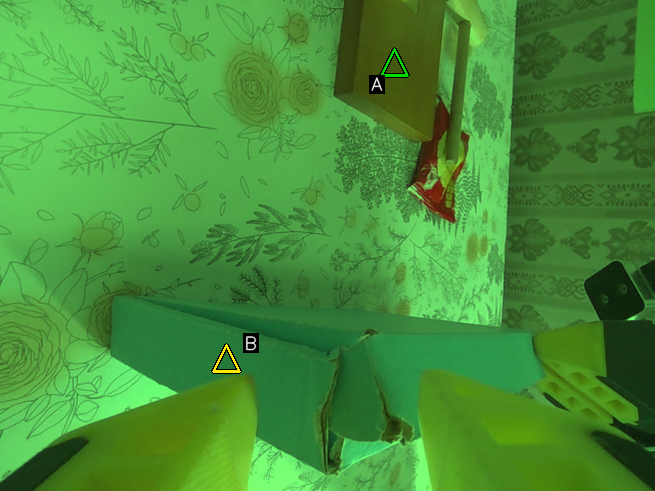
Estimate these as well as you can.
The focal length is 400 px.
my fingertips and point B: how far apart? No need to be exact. Approx. 5 centimetres.
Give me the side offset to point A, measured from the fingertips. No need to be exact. 5 centimetres to the right.
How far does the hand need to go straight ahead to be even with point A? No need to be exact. Approx. 27 centimetres.
